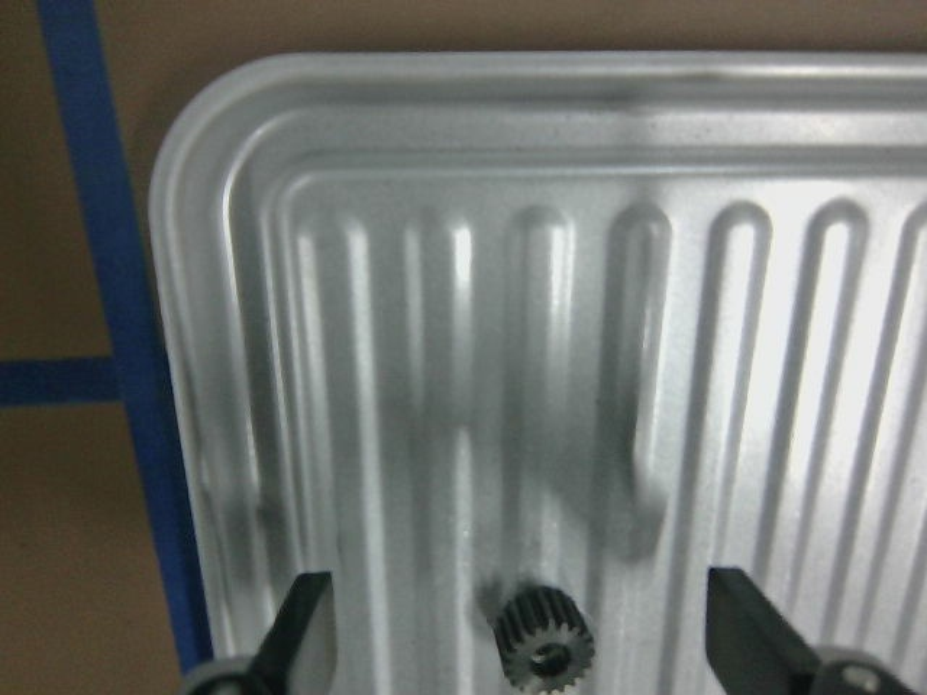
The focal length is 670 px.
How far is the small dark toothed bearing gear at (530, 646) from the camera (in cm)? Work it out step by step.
True span: about 2.1 cm
Opposite edges: (502, 661), (583, 621)
Apparent span = sqrt((583 - 502)^2 + (661 - 621)^2) = 90 px
Depth = focal length * true span / apparent span = 670 * 2.1 / 90 = 15.6 cm
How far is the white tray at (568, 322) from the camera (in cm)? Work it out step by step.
True span: about 11.6 cm
Opposite edges: (538, 54), (538, 581)
Apparent span = 581 - 54 = 527 px
Depth = focal length * true span / apparent span = 670 * 11.6 / 527 = 14.7 cm
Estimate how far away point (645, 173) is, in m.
0.133
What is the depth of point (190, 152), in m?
0.124
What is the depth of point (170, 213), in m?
0.128
